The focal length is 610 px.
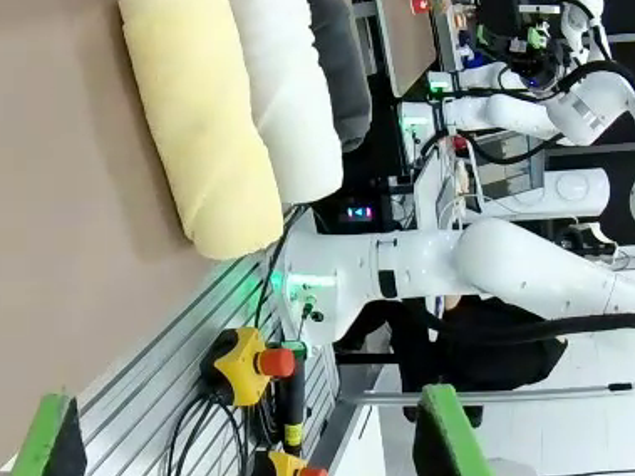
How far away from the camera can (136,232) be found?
1.341 feet

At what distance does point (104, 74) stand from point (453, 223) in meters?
2.495

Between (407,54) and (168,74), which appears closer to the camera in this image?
(168,74)

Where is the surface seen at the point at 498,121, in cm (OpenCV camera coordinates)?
(60.6, -38.2, 194.0)

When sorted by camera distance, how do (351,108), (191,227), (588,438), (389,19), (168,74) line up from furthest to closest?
(588,438) → (389,19) → (351,108) → (191,227) → (168,74)

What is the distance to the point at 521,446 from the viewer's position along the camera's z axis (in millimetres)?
2844

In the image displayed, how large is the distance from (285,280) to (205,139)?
576 mm

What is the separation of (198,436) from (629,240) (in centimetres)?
466.6

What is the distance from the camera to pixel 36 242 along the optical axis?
0.318 metres

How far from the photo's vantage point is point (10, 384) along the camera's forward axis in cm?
29.0

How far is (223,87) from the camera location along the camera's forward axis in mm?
405

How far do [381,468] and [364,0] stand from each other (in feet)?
4.695

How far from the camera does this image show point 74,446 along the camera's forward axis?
121 millimetres

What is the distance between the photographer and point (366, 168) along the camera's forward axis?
6.715 feet

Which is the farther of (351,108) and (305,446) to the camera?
(305,446)

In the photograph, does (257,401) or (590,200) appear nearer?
(257,401)

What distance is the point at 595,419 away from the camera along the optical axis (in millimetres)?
2899

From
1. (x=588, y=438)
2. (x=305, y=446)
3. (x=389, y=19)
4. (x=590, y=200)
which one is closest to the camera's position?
(x=305, y=446)

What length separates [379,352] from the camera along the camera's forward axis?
2777 millimetres

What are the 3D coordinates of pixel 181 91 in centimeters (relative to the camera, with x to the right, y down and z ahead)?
(-9.0, -9.9, 39.4)

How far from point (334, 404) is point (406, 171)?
103.7 centimetres

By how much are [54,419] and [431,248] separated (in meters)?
0.854

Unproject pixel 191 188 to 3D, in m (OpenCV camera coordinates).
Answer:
(-0.088, -0.035, 0.421)
